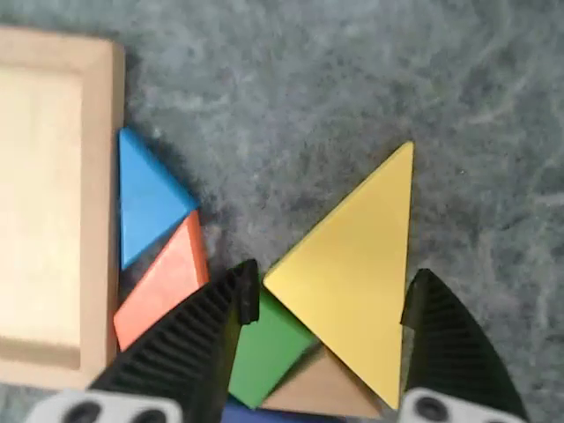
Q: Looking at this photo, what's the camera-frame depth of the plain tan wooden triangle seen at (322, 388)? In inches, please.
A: 5.8 inches
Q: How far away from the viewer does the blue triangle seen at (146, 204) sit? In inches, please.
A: 5.3 inches
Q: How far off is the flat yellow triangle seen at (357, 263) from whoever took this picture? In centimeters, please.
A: 13.5 centimeters
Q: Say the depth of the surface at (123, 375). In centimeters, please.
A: 8.0 centimeters
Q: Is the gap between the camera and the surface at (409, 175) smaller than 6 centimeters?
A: no
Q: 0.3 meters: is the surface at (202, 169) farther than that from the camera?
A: no
